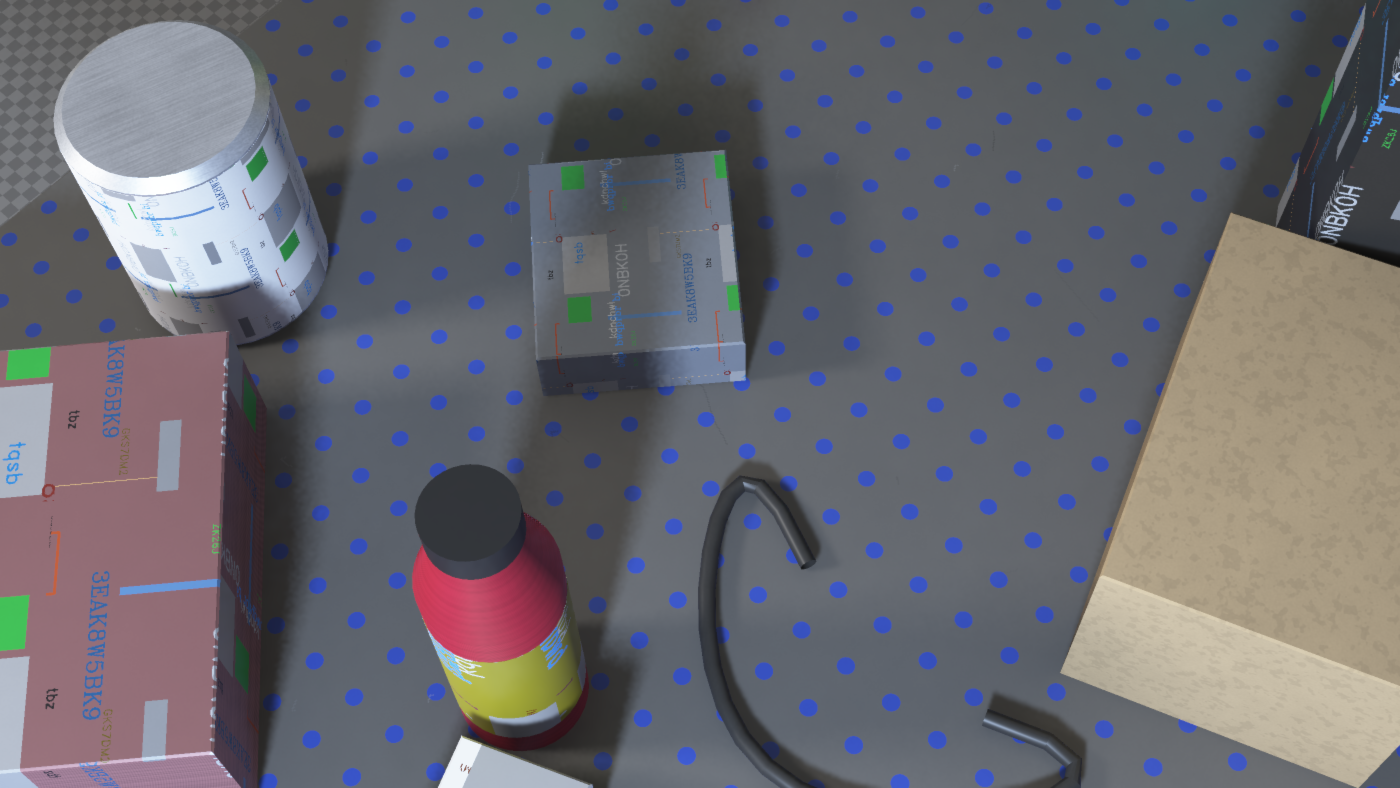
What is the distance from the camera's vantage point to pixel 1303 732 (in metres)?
0.617

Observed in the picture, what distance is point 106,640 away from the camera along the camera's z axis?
61.0 cm

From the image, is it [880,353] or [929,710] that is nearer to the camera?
[929,710]

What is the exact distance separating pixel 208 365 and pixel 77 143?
0.086 meters

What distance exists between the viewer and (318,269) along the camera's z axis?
729mm

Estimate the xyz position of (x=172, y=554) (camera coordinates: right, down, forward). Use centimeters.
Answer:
(-17.3, 5.3, 62.4)

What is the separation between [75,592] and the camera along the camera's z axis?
61.8cm

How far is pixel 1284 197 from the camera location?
0.734 m

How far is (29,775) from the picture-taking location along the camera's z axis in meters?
0.595

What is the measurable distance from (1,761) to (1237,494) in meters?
0.394

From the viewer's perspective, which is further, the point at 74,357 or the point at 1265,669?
the point at 74,357

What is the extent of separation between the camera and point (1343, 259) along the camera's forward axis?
24.96 inches

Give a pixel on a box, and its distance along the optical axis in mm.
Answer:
[635,273], 706 mm

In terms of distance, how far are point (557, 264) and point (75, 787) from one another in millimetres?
249

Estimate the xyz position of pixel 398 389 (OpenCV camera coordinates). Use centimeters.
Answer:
(-11.4, -0.2, 71.9)

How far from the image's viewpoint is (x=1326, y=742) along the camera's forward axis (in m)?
0.616

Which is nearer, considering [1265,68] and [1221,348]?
[1221,348]

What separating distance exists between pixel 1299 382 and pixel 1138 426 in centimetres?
9.7
